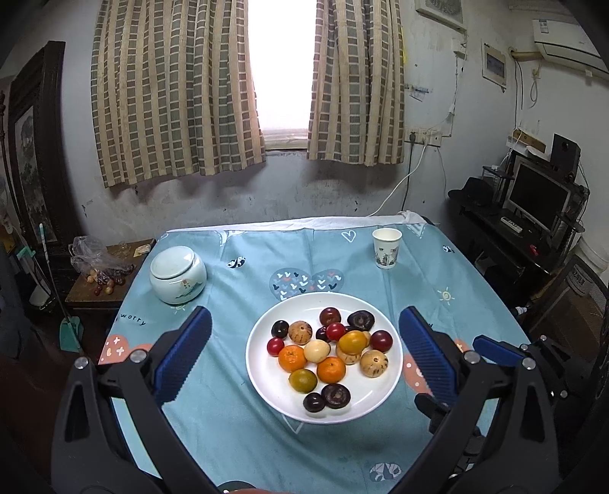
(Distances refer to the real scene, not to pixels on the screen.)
**Question:** I'd like to know the distance between the point at (257, 144) and the point at (374, 354). Reply in plain English.
**Answer:** ~931 mm

**Question:** I want to know how far the point at (382, 248) is from the camera. Reply in plain English.
**Answer:** Looks like 526 mm.

**Question:** Give the depth of the point at (257, 144) relative to the camera. Reply in plain English.
**Answer:** Estimated at 958 mm.

**Question:** What depth would a depth sensor at the camera report for the point at (220, 161)? Reply in plain English.
**Answer:** I'd estimate 918 mm.

**Question:** How distant is the point at (382, 248) from the point at (112, 294)? Reply in plain English.
**Answer:** About 1118 mm.

